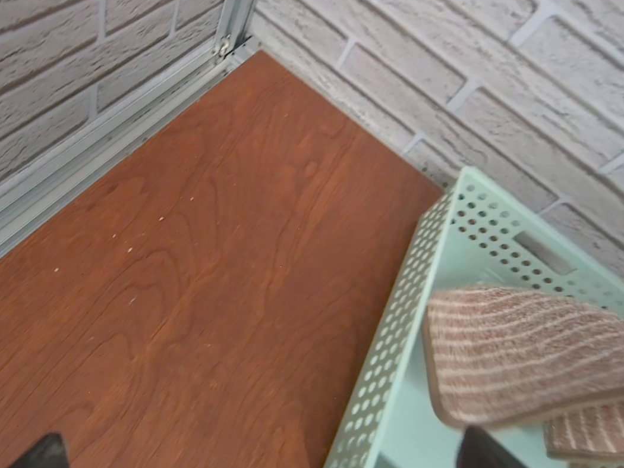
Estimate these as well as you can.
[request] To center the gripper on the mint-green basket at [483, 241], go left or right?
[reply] right
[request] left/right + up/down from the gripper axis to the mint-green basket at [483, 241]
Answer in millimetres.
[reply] 252 millimetres to the right, 149 millimetres down
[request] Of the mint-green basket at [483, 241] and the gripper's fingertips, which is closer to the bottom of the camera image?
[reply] the gripper's fingertips
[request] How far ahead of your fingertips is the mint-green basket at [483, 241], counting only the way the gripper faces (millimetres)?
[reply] 338 millimetres
